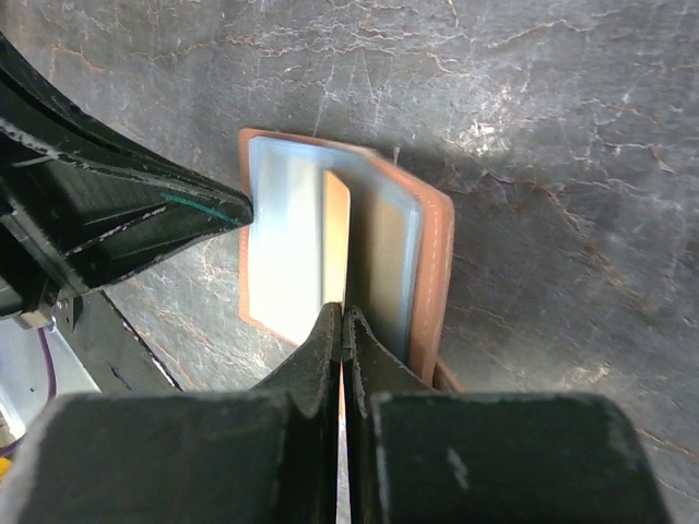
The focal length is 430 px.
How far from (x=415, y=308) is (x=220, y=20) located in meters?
0.173

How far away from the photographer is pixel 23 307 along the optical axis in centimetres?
16.5

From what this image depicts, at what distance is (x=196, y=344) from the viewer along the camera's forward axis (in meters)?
0.293

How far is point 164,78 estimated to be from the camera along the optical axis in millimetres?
243

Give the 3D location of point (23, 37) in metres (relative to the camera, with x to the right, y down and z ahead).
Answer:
(-0.266, -0.186, 0.349)

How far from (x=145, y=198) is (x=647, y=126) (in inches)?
7.10

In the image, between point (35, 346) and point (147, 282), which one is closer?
point (147, 282)

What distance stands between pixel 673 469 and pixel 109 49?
1.155ft

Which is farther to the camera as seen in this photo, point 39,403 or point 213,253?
point 39,403

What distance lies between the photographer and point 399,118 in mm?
159

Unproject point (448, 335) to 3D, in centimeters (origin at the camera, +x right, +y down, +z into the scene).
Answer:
(4.0, 2.8, 16.8)

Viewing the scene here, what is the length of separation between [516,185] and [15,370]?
77.2 cm

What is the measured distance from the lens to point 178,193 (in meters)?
0.185

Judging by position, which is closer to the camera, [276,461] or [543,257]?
[276,461]

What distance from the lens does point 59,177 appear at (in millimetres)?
164

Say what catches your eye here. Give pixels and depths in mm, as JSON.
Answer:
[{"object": "tan credit card", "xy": [335, 224], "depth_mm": 158}]

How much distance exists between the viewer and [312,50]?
175 mm

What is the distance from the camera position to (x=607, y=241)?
0.416 ft
